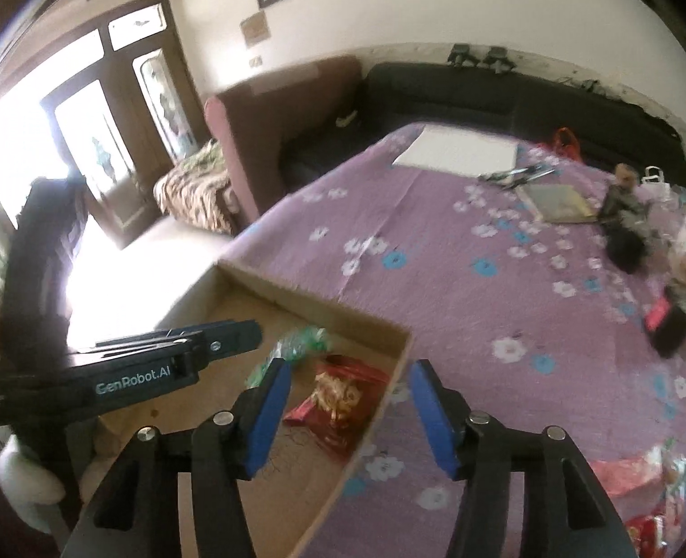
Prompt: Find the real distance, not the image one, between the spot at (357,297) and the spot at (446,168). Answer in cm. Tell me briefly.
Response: Estimated: 27.2 cm.

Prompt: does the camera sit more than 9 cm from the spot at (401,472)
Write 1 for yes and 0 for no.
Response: 1

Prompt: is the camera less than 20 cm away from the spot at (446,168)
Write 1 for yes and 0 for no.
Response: 0

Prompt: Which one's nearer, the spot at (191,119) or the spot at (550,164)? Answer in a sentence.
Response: That would be the spot at (550,164).

